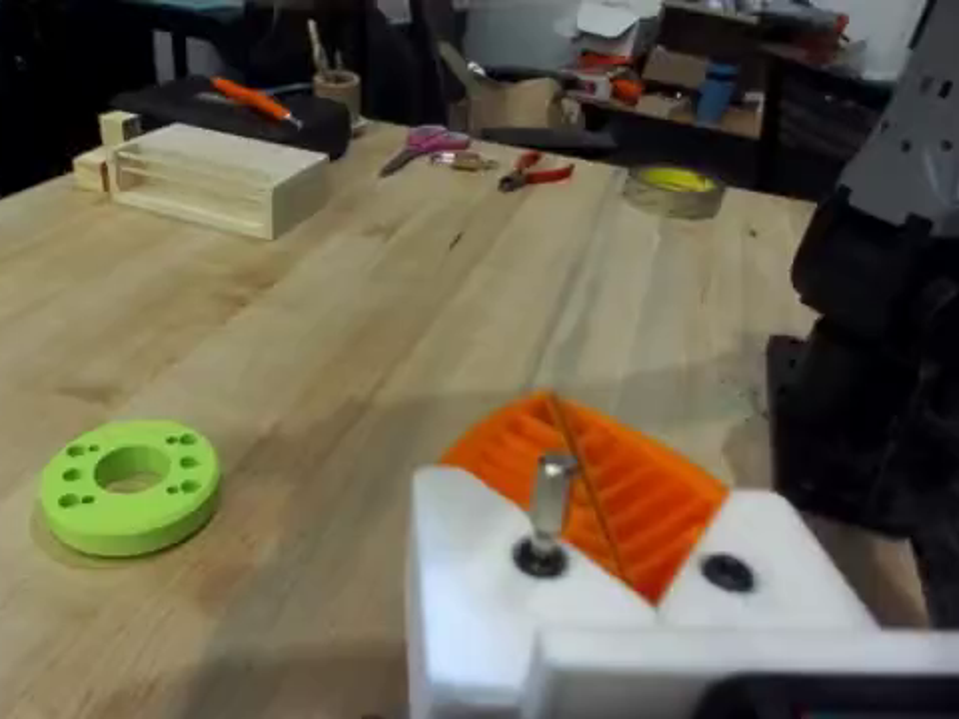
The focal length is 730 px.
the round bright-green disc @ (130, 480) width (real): 9 centimetres
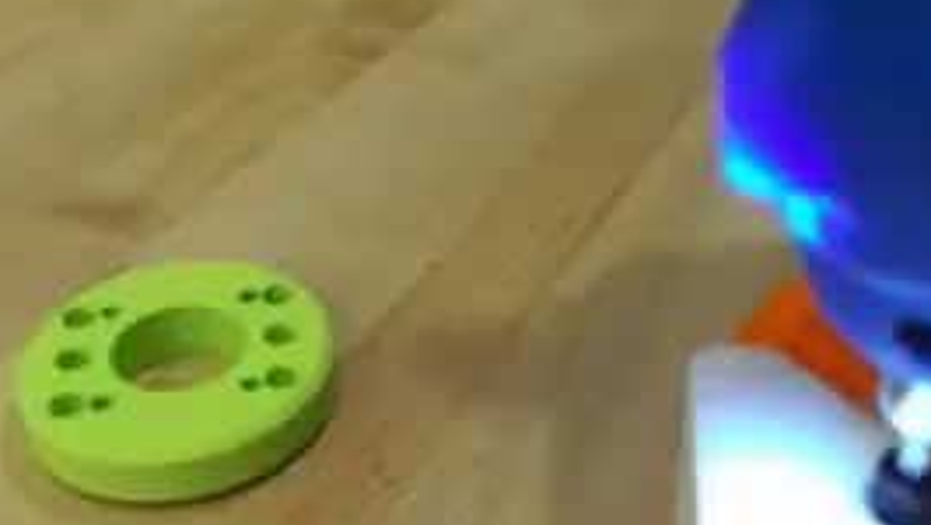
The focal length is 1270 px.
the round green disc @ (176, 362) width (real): 9 centimetres
